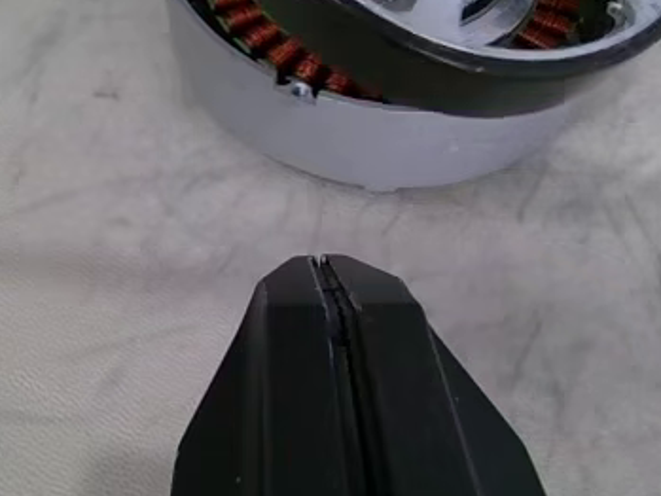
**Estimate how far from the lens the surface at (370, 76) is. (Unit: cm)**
12.4 centimetres

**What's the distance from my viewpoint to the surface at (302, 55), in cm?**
13.4 centimetres

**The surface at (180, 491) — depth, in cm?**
6.5 centimetres

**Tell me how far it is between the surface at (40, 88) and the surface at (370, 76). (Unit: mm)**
81 millimetres

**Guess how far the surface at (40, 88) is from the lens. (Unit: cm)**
16.1 centimetres

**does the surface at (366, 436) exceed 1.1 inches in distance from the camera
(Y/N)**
Y

